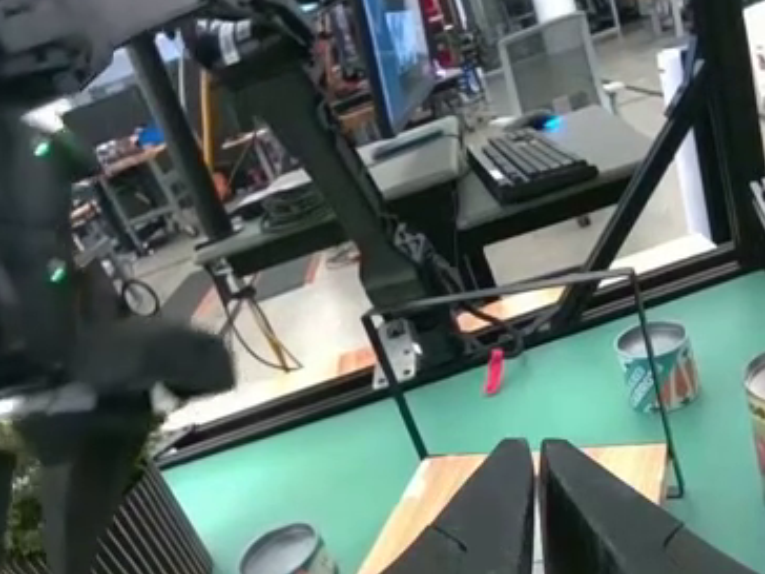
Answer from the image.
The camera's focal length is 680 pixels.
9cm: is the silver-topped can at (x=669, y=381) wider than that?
no
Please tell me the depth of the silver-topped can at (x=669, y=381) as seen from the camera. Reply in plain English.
The camera is separated from the silver-topped can at (x=669, y=381) by 57.6cm.
